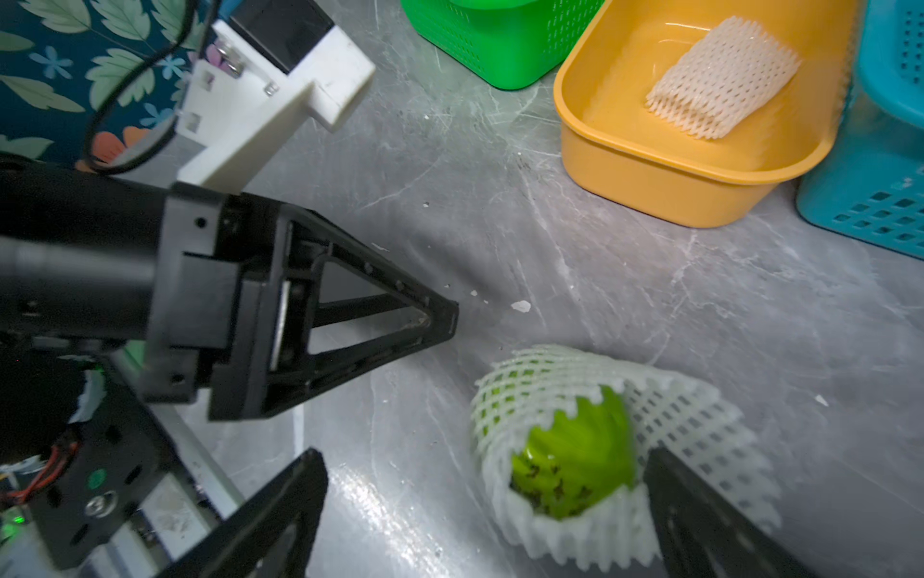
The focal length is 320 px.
Is the glossy yellow plastic tray at pixel (698, 183) right of the gripper or left of it? Answer: right
Given the gripper's current pointing direction, how far ahead of the fingertips is the glossy yellow plastic tray at pixel (698, 183) in inches? No need to be exact. Answer: 5 inches
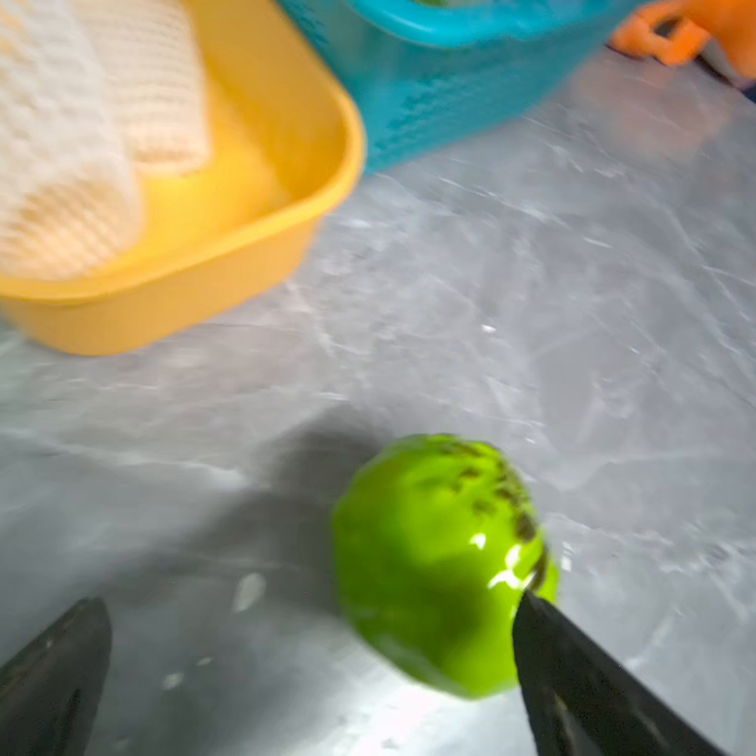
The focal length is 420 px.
Is the blue basket at pixel (442, 72) right of the gripper or left of it? Answer: right
Given the gripper's current pointing direction, how far ahead of the fingertips is the blue basket at pixel (442, 72) in inches? No need to be exact. Answer: 7 inches
